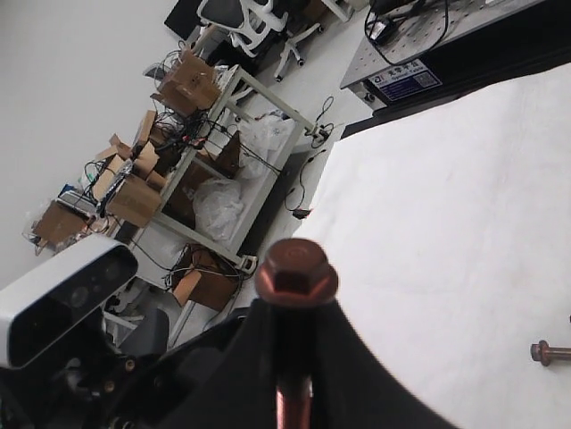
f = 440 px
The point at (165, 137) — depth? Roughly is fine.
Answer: 2.7 m
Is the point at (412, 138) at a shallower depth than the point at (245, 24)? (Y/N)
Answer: Y
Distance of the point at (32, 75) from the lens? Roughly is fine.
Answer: 3.5 m
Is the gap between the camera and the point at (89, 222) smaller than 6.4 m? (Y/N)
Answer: Y
